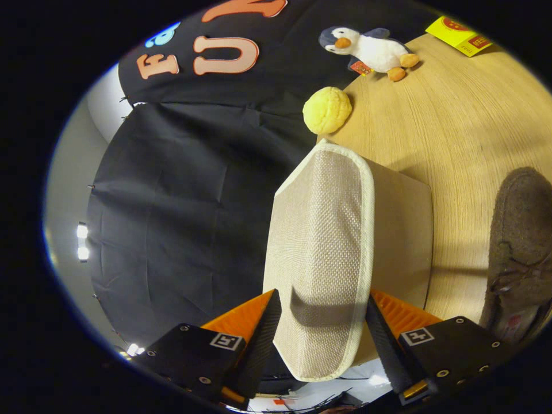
The point at (x=264, y=127) has a depth from the camera of 963 millimetres.
Between the point at (x=264, y=127) and the point at (x=280, y=127), the distance is 86 millimetres.
In this image, the depth of the point at (x=365, y=118) is roughly 384 millimetres.
